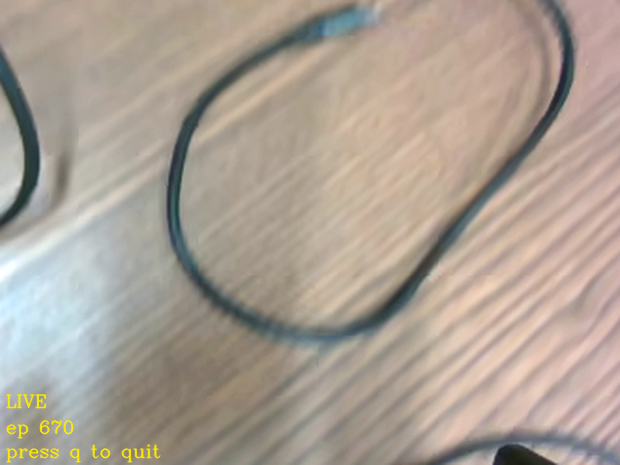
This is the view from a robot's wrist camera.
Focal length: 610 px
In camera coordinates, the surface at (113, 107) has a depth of 0.227 meters.
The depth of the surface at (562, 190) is 0.282 meters.
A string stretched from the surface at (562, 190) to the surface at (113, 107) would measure 0.191 meters.
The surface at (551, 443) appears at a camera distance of 0.257 meters.
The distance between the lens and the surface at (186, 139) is 0.233 meters.
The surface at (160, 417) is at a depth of 0.211 meters.
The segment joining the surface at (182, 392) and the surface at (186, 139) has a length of 0.096 meters.
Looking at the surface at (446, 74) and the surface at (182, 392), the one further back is the surface at (446, 74).
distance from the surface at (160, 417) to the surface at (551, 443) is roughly 0.155 meters
